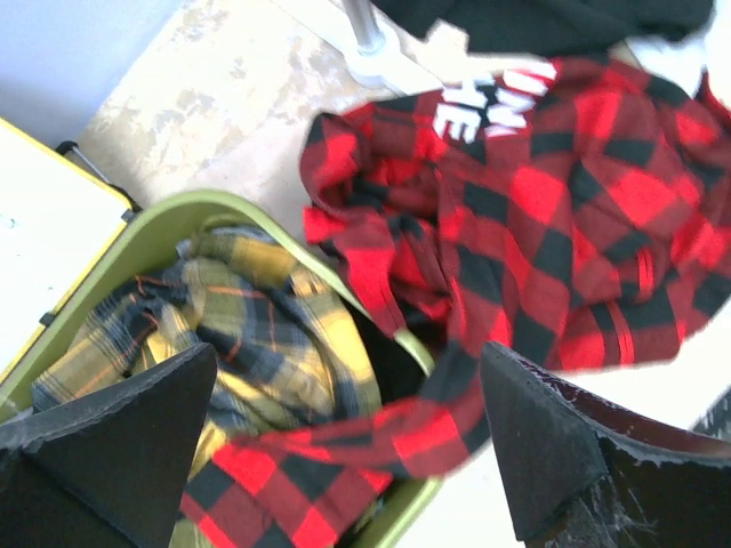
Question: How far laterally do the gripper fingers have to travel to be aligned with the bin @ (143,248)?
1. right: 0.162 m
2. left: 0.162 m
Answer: 2

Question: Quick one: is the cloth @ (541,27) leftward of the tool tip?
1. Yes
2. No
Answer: 2

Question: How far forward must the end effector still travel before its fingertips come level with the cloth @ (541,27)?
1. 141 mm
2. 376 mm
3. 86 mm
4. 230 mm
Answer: 2

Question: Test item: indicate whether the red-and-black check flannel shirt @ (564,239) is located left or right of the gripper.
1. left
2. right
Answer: 2

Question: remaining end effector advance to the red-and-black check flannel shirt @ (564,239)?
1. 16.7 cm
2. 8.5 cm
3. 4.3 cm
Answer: 1

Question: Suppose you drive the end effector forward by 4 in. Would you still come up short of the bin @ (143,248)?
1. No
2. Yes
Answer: 2

